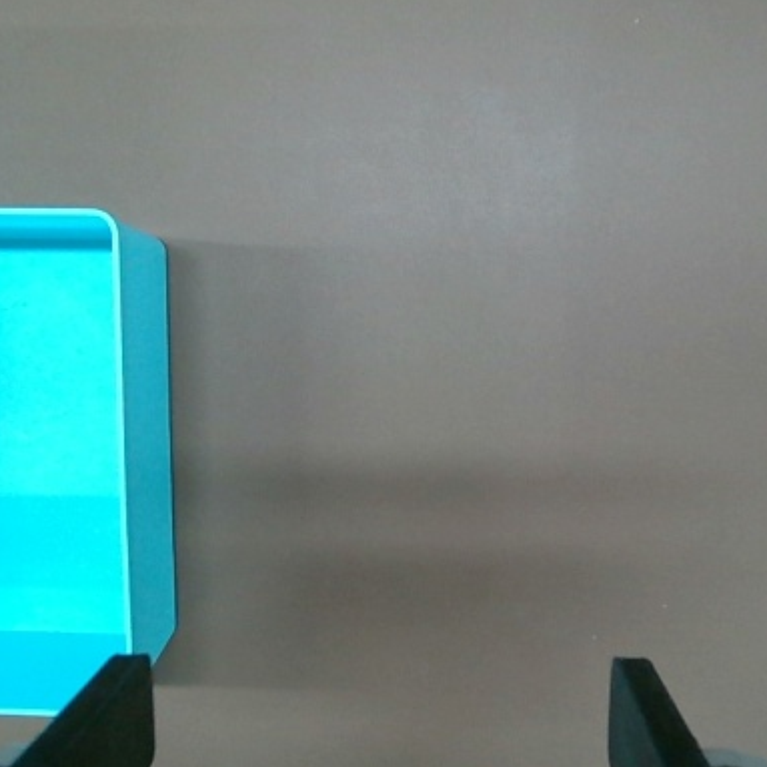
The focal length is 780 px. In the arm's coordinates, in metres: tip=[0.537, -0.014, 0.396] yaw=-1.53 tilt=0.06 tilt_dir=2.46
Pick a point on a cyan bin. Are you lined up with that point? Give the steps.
Cyan bin: at (145, 435)
Where the gripper would land: (444, 391)
Gap right in the image ≈ -0.197 m
Gap up in the image ≈ -0.018 m
Image right, in the arm's axes = (cos(yaw), sin(yaw)) = (cos(-1.53), sin(-1.53)) = (0.041, -0.999)
Image up, in the arm's axes = (-sin(yaw), cos(yaw)) = (0.999, 0.041)
Move = gap right × image right + gap up × image up = -0.197 × (0.041, -0.999) + (-0.018) × (0.999, 0.041) = (-0.026, 0.196) m
New position = tip + move = (0.537, -0.014) + (-0.026, 0.196) = (0.511, 0.182) m
Length of the move = √((-0.026)² + 0.196²) = 0.198 m
Lined up (within 0.02 m)? 0.198 ≥ 0.02, so no
